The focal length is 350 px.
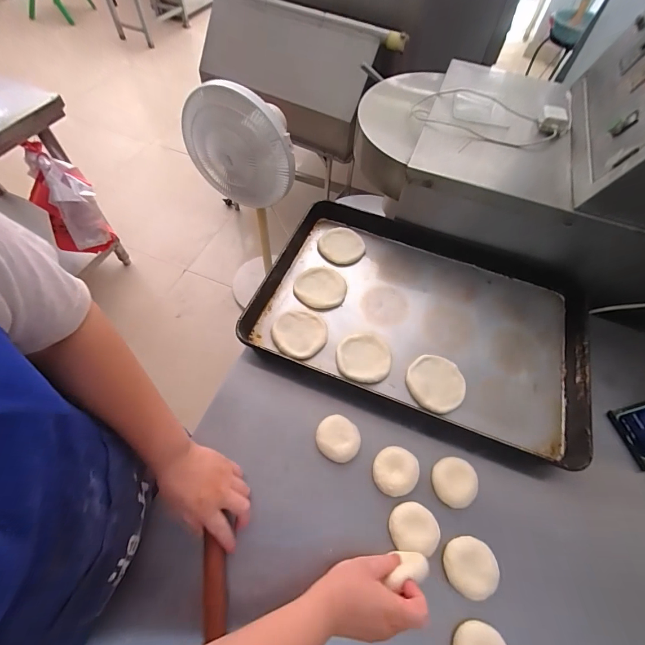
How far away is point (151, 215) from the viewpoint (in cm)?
172.9

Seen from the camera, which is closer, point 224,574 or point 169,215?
point 224,574

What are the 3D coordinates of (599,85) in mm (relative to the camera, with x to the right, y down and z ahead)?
(613, -524, 764)

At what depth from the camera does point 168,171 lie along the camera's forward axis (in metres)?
1.799

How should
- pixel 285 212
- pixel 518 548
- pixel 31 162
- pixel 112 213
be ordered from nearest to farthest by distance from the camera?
pixel 518 548 < pixel 31 162 < pixel 112 213 < pixel 285 212

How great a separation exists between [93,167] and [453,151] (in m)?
1.696

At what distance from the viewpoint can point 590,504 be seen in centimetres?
64.9

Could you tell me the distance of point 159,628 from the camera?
43.3 cm

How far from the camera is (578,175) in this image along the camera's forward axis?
25.51 inches

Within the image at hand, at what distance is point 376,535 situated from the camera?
488mm

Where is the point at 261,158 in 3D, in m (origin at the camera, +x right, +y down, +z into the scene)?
(-0.164, -0.438, 0.924)

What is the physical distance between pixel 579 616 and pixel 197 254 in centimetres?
171.9

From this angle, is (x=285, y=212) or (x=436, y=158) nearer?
(x=436, y=158)

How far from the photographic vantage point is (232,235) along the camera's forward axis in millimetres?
1864

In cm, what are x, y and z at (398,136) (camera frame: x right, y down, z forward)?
(25.1, -61.3, 113.6)

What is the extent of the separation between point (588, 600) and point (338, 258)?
744 millimetres

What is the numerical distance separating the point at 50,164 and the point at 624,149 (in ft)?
4.769

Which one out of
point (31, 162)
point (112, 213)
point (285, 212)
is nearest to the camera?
point (31, 162)

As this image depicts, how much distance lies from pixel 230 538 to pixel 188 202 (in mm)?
1763

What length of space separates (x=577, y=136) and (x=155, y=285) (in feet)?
5.240

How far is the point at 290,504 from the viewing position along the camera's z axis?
0.514 m

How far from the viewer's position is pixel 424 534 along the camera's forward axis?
472 millimetres
